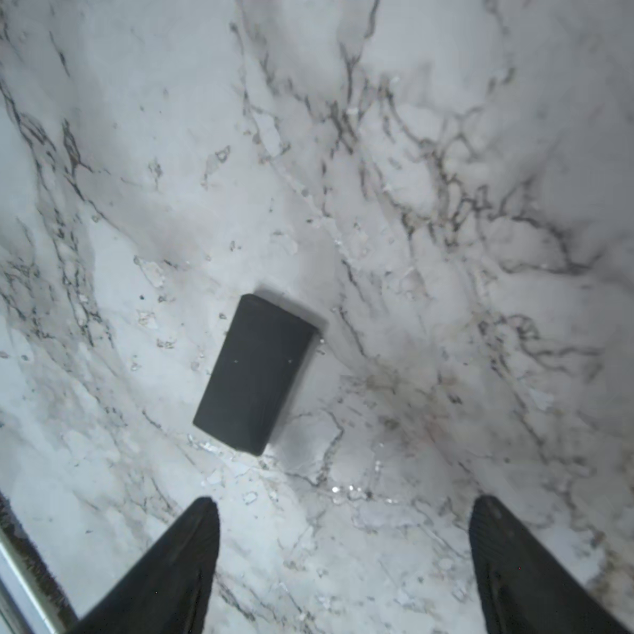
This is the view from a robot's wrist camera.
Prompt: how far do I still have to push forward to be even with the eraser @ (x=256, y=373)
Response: 30 millimetres

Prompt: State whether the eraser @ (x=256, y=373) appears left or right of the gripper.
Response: Left

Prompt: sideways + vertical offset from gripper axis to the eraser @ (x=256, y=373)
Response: Left 26 millimetres, then up 23 millimetres

